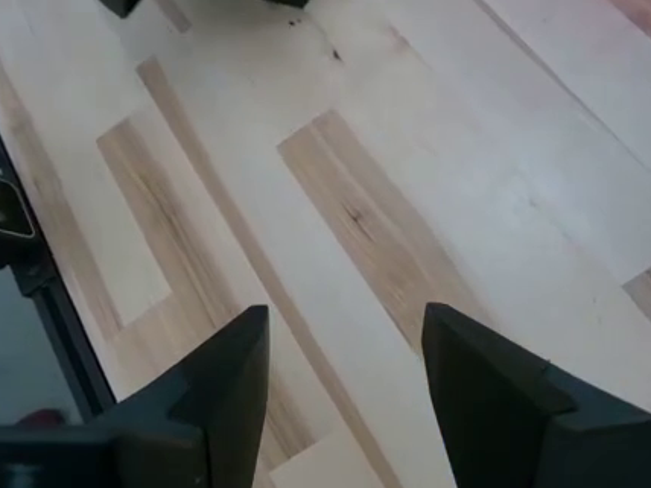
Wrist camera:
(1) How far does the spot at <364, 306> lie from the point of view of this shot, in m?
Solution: It's about 0.238 m away.
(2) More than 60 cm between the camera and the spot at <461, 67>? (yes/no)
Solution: No.
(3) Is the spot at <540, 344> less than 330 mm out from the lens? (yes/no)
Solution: Yes.
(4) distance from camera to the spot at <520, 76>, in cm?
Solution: Roughly 24.8 cm.
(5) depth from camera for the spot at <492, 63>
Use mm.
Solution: About 252 mm from the camera.
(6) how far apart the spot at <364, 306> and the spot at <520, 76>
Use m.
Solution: I get 0.137 m.
